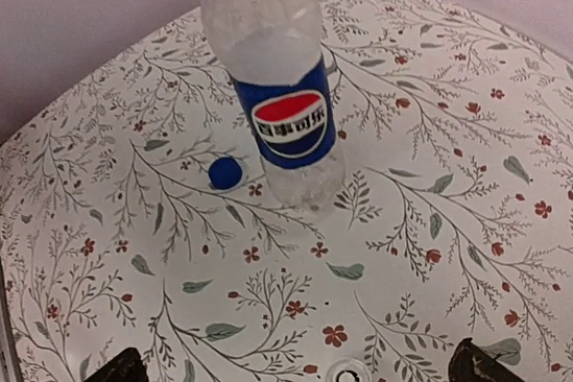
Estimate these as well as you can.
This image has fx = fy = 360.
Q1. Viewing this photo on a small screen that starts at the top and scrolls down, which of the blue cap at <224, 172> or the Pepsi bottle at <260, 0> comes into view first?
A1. the Pepsi bottle

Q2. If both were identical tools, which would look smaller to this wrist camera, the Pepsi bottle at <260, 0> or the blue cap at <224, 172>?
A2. the blue cap

